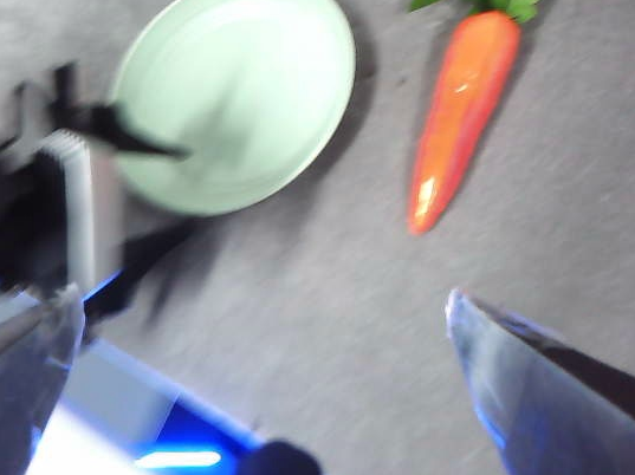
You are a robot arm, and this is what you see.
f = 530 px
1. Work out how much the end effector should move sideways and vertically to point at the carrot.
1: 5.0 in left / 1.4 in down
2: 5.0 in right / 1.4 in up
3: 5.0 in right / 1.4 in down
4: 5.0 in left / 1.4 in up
2
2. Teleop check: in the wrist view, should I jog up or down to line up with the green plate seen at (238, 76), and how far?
0.5 in up.
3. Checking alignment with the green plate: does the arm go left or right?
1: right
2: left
2
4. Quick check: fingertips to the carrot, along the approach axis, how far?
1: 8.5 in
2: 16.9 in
1
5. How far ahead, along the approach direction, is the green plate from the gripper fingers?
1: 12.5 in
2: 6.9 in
1
